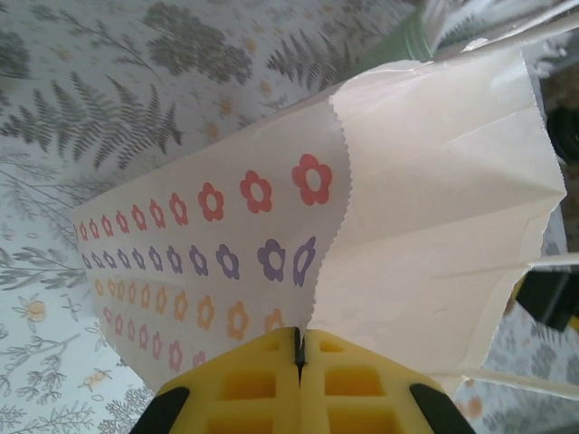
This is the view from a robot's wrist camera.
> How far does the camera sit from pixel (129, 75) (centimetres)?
Close to 36.7 cm.
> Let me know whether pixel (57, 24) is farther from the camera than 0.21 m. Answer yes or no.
yes
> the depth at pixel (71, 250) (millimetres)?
Approximately 316 mm.
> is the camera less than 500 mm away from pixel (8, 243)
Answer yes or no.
yes
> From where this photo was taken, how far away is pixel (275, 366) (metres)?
Roughly 0.071 m.
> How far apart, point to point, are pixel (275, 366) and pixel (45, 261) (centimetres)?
They're about 31.6 cm apart.
